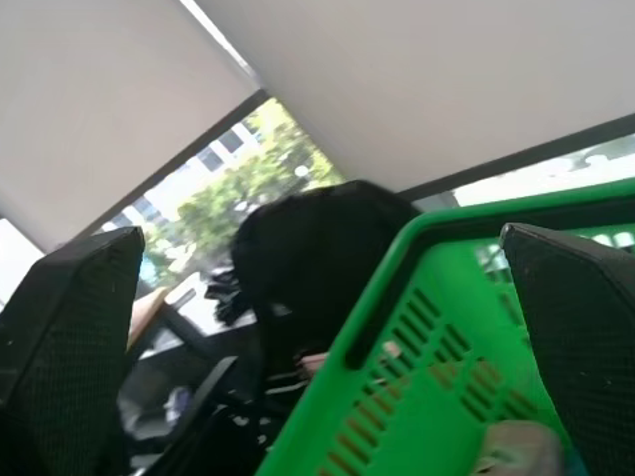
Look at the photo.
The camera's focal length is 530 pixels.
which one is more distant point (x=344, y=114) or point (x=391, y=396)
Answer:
Probably point (x=344, y=114).
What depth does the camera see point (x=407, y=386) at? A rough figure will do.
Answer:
It's 16 inches away.
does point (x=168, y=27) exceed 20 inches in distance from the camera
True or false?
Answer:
true
